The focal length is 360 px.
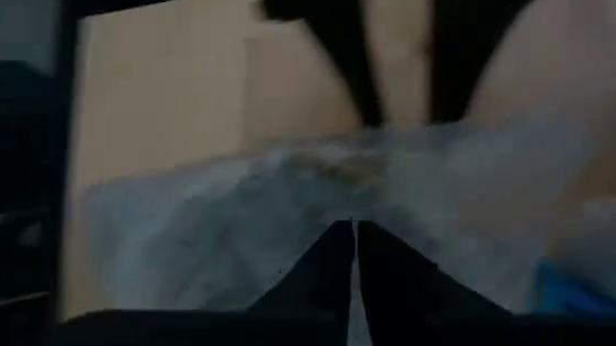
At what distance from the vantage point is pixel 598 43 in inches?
9.96

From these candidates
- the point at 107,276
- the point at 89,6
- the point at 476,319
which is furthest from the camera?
the point at 107,276

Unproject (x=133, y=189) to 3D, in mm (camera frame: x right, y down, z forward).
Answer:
(-117, 11, 245)

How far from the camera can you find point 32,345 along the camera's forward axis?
21.6 cm

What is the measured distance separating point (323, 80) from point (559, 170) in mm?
174

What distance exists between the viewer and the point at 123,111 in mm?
261

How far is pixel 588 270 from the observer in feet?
0.628

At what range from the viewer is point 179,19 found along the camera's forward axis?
0.904 ft

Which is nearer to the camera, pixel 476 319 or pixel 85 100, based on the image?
pixel 476 319

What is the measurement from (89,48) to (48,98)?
47 millimetres

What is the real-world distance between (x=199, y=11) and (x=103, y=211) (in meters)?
0.162

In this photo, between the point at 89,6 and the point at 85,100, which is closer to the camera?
the point at 89,6

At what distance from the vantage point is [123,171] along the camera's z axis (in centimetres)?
25.1

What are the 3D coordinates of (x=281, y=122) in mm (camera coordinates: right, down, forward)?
(-18, -35, 255)

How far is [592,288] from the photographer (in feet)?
0.616

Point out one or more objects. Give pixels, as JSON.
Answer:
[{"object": "bubble wrap", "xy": [349, 199]}]

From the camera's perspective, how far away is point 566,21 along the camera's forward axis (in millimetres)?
258

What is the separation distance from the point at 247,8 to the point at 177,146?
11.7 centimetres
